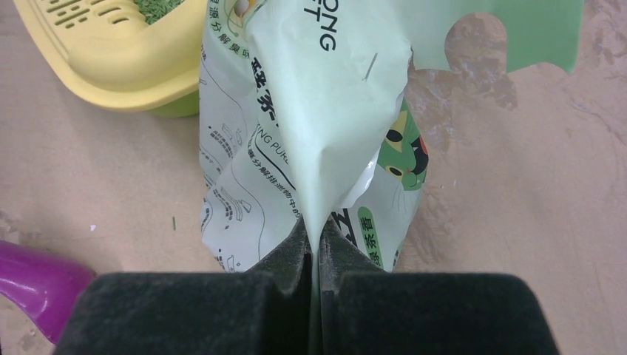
Prompt: If this image were split down the middle into two tiles, which tile would lack the purple scoop at (44,280), left or right?
Response: right

Prompt: Camera's-eye view: which sideways move, left or right, would risk hitting the purple scoop at (44,280)?
Response: left

